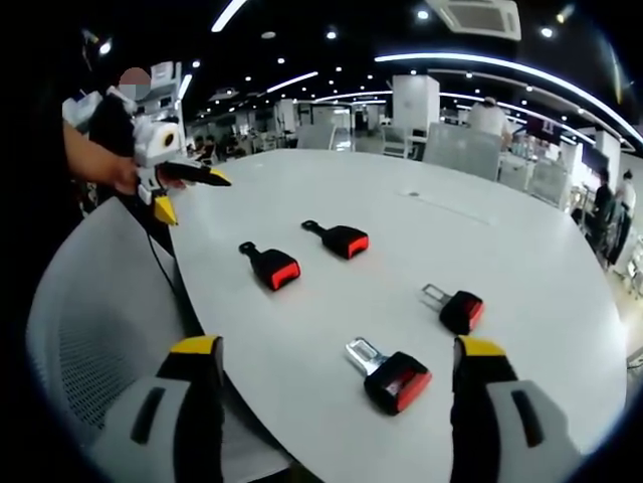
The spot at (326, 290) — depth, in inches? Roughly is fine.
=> 11
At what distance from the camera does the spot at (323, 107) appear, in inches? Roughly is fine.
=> 215
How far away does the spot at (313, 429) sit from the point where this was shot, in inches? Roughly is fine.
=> 5
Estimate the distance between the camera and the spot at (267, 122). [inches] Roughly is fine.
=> 222
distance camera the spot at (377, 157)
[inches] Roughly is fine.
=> 44
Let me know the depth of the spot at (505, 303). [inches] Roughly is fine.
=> 9
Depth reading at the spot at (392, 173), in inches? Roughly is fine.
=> 32
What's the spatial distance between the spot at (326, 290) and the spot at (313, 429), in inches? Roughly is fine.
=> 7
